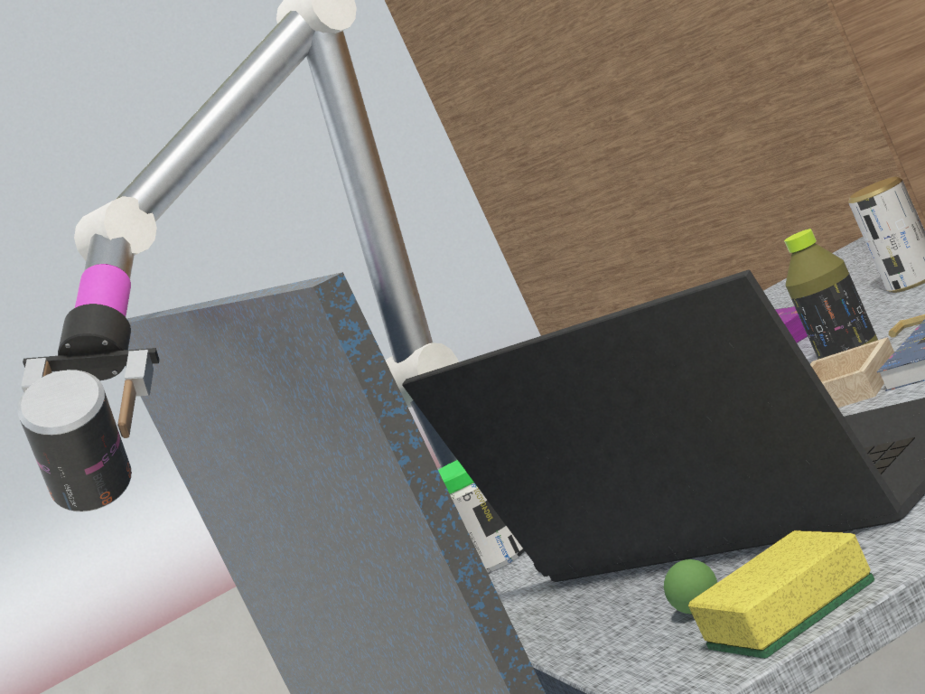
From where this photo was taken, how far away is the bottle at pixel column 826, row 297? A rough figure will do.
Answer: 169 centimetres
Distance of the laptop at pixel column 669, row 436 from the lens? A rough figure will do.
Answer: 127 centimetres
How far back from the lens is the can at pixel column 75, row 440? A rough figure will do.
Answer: 138 centimetres
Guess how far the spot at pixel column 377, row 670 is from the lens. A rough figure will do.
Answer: 141 centimetres
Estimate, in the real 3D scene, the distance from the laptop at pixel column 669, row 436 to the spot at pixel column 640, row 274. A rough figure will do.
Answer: 488 centimetres
